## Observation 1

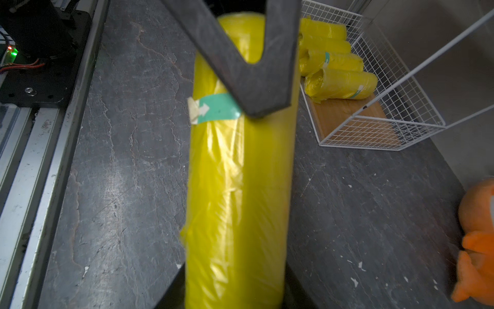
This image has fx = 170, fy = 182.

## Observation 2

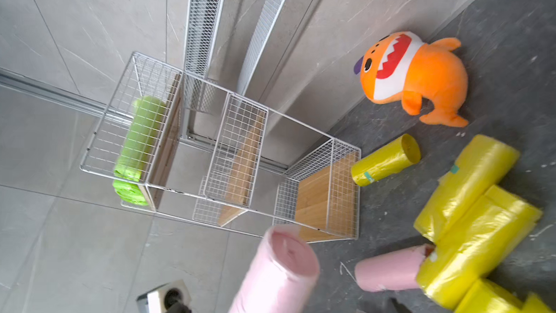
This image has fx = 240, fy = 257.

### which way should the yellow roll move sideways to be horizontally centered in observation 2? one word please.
left

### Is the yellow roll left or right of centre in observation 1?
right

